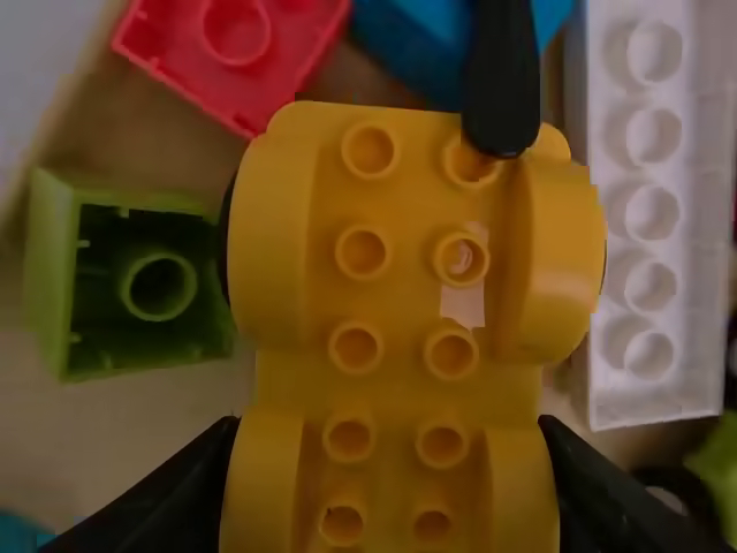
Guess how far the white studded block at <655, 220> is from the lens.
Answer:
3.9 in
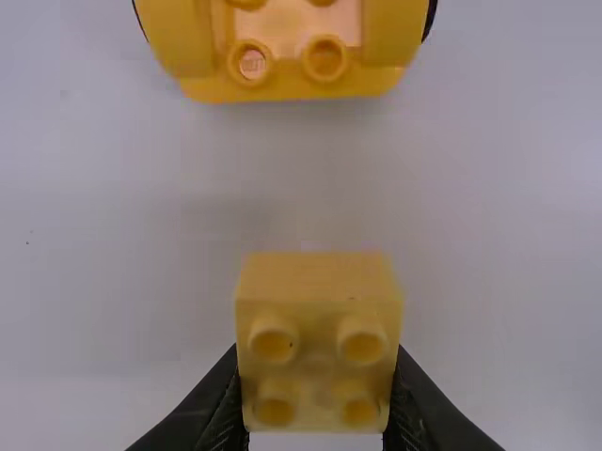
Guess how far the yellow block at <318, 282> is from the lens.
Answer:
3.2 in
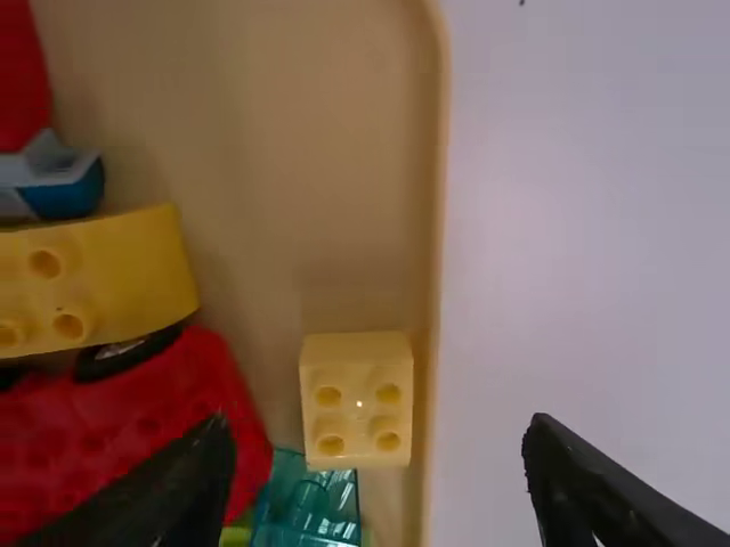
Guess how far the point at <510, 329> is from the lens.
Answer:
5.8 in
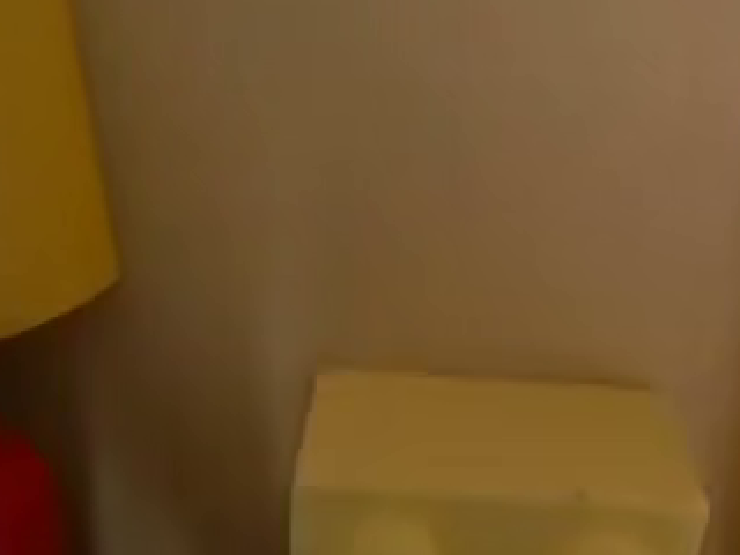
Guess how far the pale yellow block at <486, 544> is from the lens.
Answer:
2.8 in
